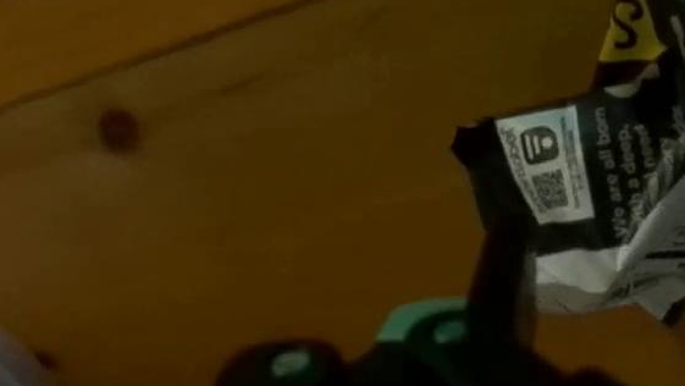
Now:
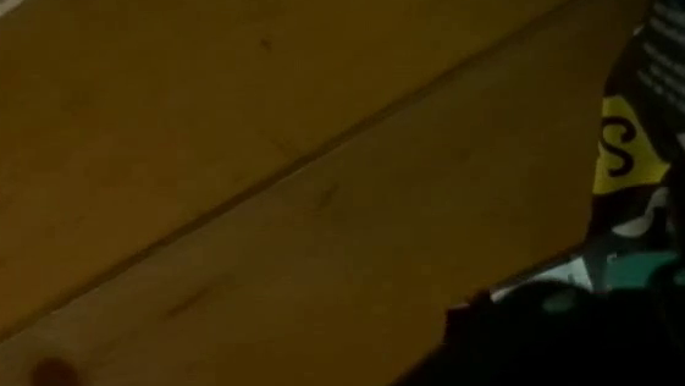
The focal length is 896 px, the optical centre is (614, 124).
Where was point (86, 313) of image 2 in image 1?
[153, 75]
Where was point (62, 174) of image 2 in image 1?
out of view
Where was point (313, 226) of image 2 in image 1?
[356, 40]
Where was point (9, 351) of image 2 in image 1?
[84, 94]
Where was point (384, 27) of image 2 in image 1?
out of view
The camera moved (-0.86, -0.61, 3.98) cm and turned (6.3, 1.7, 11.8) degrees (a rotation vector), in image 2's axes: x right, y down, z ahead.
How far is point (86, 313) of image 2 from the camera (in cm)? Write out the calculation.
Same point in image 1: (153, 75)
Lens distortion: small
Without the rotation = (153, 75) rotated by (-6.3, -1.7, -11.8) degrees = (126, 273)
Parallax in x = 126 - 86 = 40 px
Pixels from centre = 126 - 614 = -488 px
Depth = (focal length * move right - pixels from centre * move ahead) / parallax = (896 * (-0.86) - (-488) * 3.98) / 40 = (-770.56 - (-1942.24)) / 40 = 1171.68 / 40 = 29.3 cm
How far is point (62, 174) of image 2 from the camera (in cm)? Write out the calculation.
Same point in image 1: out of view, so can't triangulate
Depth ≈ 27.3 cm
